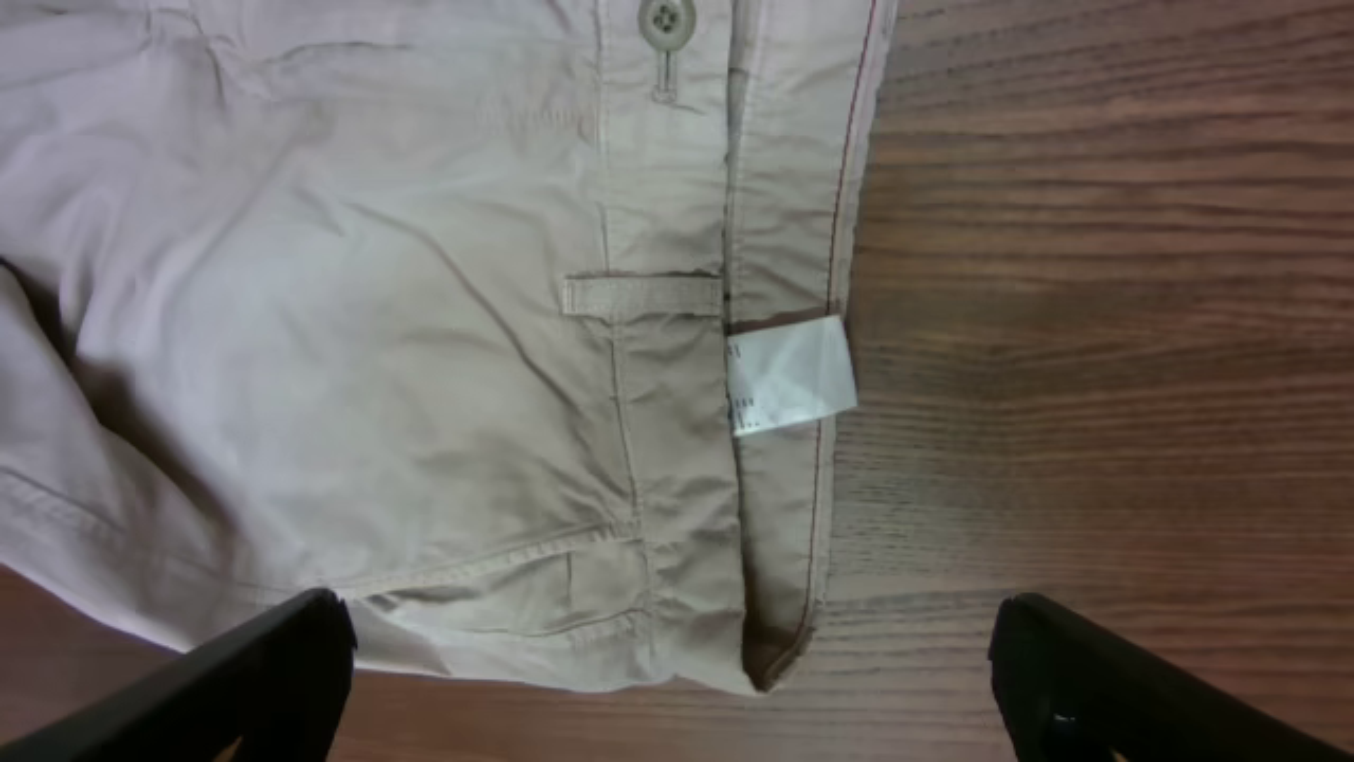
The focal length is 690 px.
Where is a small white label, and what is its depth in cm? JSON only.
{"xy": [792, 379], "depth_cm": 24.5}
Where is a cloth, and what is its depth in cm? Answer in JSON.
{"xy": [392, 255], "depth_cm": 26.4}
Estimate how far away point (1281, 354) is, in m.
0.210
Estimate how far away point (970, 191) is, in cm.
21.4
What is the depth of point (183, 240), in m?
0.283
